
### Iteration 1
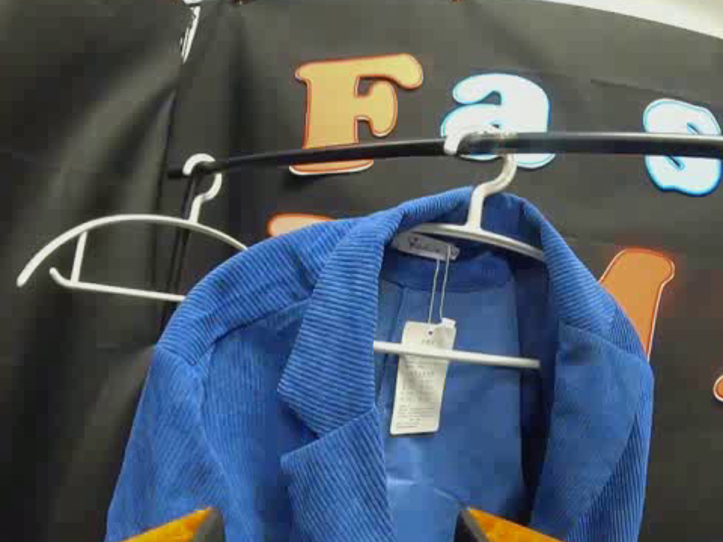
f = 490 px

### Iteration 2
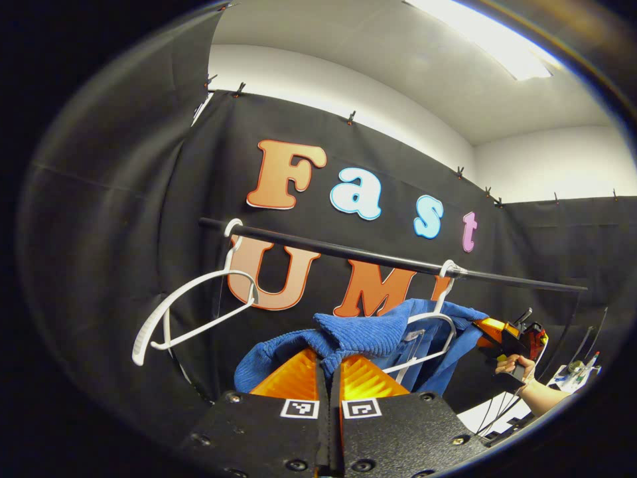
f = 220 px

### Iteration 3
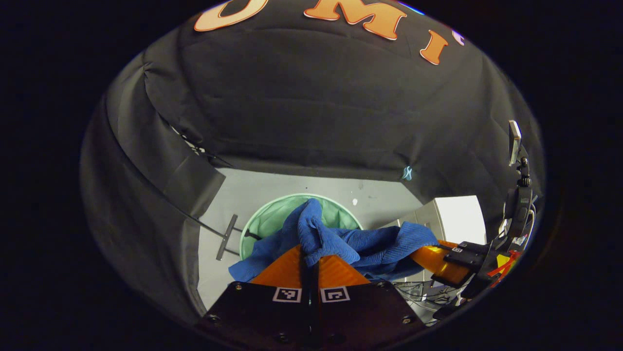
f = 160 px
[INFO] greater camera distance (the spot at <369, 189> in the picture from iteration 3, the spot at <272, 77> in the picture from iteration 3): spot at <369, 189> in the picture from iteration 3
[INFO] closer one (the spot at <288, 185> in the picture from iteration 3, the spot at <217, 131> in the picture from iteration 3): spot at <217, 131> in the picture from iteration 3
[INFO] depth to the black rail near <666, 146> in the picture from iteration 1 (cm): 28
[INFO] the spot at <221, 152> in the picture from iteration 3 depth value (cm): 84
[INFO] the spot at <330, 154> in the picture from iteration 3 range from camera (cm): 86
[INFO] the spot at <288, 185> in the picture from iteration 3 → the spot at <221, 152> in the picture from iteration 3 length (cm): 50
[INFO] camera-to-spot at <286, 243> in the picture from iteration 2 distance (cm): 32
